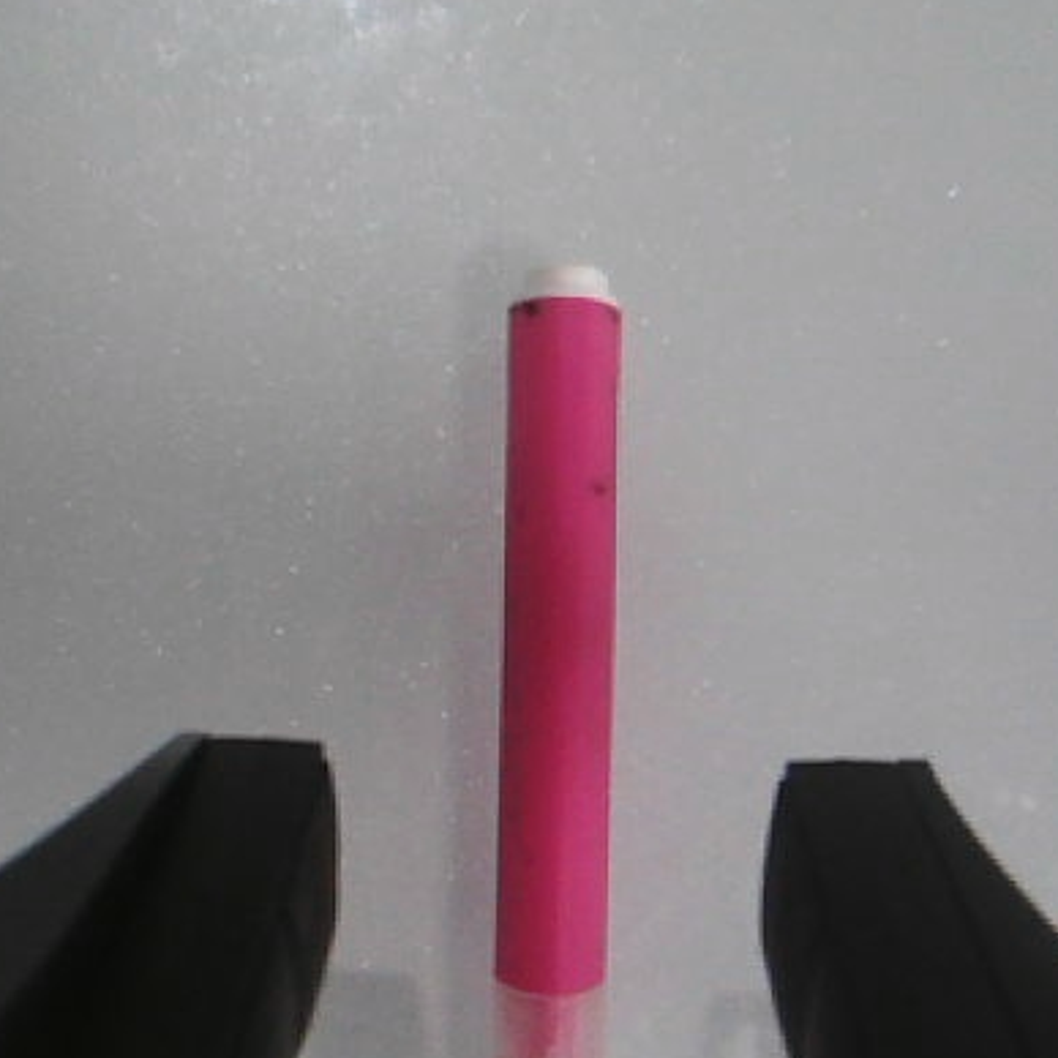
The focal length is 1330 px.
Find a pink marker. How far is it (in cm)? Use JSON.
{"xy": [563, 358], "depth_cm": 17.7}
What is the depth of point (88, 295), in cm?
18.9
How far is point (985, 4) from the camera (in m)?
0.202
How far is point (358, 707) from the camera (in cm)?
18.9
